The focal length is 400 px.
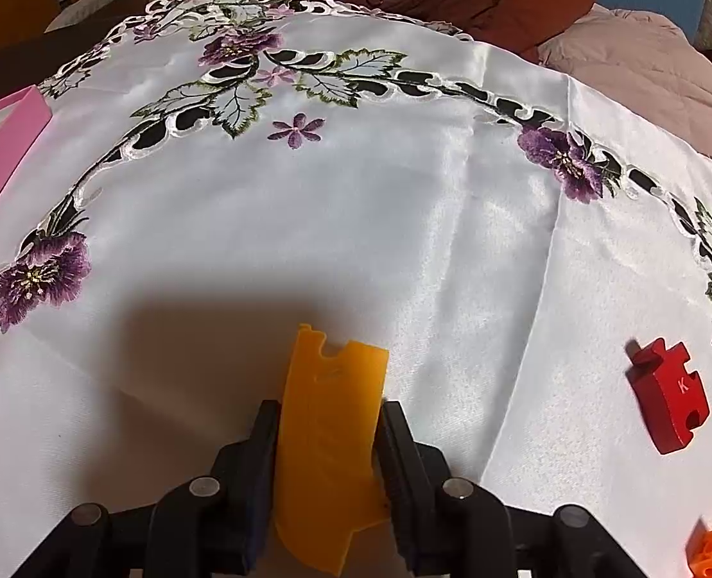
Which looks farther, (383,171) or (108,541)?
(383,171)

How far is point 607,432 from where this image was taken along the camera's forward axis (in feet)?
0.412

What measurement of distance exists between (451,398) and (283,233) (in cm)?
9.0

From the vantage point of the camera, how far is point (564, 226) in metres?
0.175

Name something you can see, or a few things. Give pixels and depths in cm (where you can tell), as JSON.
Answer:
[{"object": "orange puzzle-shaped block", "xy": [332, 425], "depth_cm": 10.1}, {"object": "red puzzle block", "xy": [669, 396]}, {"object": "white floral cloth", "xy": [339, 220], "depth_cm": 16.3}]

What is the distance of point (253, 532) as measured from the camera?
0.222 ft

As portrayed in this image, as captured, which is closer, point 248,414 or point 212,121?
point 248,414

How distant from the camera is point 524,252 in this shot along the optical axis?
0.164 metres

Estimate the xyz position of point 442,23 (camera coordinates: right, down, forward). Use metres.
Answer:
(0.087, -0.256, 0.312)

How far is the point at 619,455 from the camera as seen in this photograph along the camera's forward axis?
0.121 metres

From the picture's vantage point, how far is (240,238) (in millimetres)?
154

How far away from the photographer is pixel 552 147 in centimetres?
20.5

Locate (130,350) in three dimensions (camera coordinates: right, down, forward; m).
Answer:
(-0.082, 0.022, 0.126)

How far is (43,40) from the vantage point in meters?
0.329

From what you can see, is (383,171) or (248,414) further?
(383,171)

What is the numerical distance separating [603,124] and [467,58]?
0.111 meters

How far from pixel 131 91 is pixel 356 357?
24.8 centimetres

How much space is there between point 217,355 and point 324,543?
72mm
